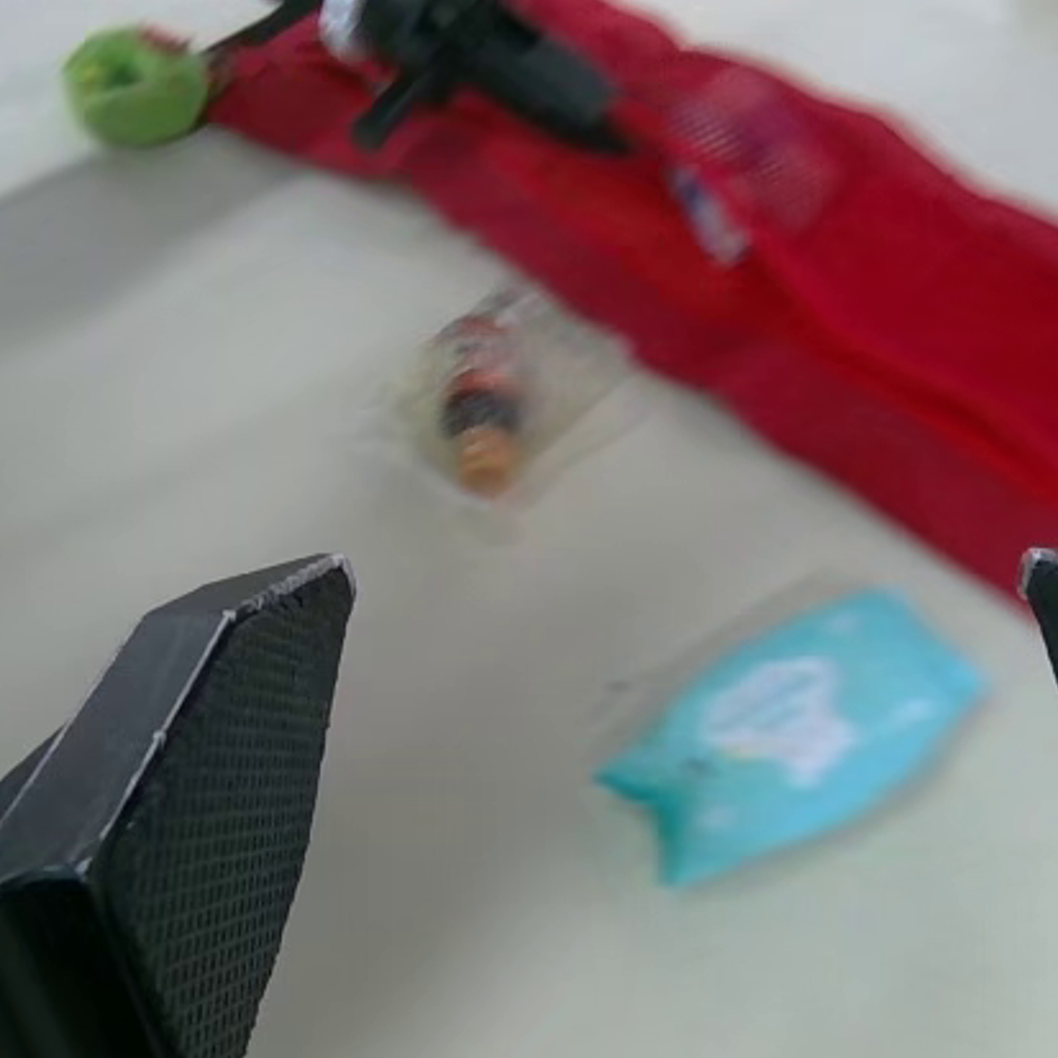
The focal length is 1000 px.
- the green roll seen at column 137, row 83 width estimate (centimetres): 5.8
